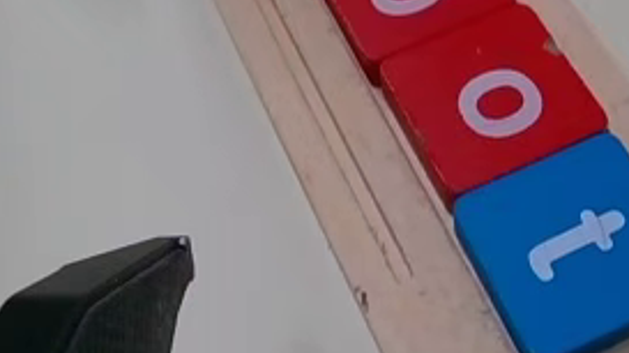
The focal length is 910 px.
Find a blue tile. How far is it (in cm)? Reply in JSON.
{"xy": [581, 254], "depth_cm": 14.5}
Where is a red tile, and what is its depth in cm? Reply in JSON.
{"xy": [489, 98], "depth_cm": 15.9}
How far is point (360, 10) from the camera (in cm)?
17.0
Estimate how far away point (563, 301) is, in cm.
14.2
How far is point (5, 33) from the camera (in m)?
0.188
